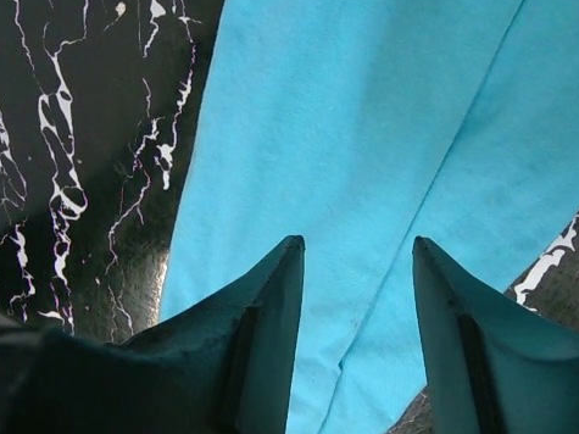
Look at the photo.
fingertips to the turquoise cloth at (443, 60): 7.9 centimeters
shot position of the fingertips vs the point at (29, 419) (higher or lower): higher
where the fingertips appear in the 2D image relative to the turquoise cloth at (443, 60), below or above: below
